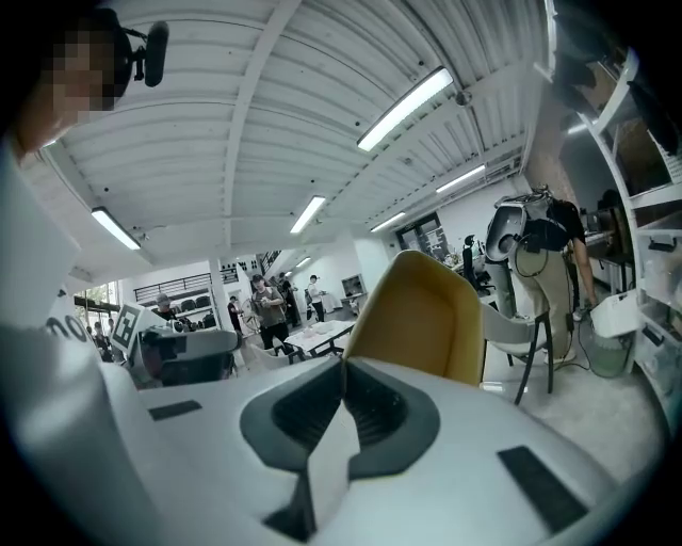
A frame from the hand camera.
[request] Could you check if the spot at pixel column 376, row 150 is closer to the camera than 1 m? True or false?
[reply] false
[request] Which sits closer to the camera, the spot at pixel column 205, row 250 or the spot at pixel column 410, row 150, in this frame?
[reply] the spot at pixel column 410, row 150
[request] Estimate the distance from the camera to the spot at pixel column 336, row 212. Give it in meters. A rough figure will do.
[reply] 3.6 m
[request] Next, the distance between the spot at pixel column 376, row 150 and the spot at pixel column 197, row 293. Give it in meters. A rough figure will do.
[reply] 4.5 m
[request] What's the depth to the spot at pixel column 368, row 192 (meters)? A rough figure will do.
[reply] 3.4 m
